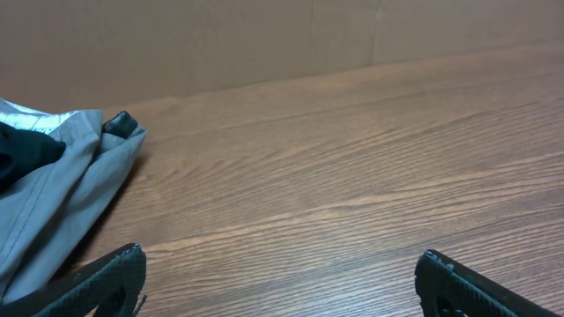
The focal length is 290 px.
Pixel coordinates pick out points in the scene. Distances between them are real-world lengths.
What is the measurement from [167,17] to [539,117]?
2.074 ft

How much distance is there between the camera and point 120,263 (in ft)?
0.27

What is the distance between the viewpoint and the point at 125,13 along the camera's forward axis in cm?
47.8

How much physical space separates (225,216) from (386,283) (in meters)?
0.18

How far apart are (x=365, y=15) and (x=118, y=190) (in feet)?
1.79

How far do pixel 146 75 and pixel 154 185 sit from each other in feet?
0.92

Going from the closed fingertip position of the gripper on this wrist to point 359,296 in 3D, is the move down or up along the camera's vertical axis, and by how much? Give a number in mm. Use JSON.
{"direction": "down", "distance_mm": 83}

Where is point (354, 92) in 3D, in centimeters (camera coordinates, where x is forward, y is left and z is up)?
(55.0, -13.7, 12.9)

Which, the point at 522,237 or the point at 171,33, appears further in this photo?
the point at 171,33

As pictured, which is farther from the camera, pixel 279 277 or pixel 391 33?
pixel 391 33

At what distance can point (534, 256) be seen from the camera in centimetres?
26.0

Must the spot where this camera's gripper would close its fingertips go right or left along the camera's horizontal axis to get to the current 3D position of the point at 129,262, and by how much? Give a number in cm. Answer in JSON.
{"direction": "left", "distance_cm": 4.6}

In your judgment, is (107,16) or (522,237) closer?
(522,237)

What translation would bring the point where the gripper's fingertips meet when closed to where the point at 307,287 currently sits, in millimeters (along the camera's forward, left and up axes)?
(155, -22, -79)

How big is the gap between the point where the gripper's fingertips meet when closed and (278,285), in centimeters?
17.5

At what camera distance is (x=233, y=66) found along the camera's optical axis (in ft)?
1.89

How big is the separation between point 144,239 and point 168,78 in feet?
1.20

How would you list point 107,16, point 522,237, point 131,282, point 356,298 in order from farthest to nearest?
point 107,16
point 522,237
point 356,298
point 131,282

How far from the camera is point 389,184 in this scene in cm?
34.6

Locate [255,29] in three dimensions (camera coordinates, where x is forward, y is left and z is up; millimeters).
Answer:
(543, 54, 247)

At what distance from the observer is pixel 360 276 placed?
10.06 inches

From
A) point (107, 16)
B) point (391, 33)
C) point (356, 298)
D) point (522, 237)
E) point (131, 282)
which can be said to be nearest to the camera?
point (131, 282)

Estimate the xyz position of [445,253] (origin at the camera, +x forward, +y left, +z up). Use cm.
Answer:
(26.8, -15.3, -8.9)

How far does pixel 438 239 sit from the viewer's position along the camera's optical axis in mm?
281

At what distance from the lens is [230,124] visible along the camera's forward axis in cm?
47.9

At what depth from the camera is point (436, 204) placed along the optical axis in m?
0.32

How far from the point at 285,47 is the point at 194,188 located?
1.181ft
